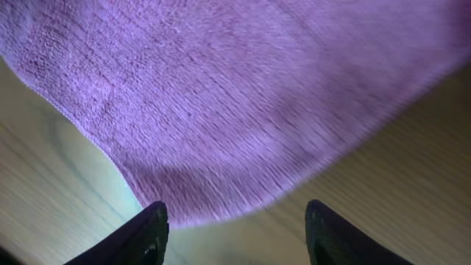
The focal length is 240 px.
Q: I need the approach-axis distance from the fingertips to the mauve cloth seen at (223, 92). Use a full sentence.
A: The axial distance from the jaws to the mauve cloth is 3.5 in.
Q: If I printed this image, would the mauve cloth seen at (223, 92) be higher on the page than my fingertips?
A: Yes.
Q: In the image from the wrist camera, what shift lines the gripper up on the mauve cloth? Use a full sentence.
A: Relative to where the gripper currently aims, the mauve cloth lies 0.3 in to the left and 1.1 in up.
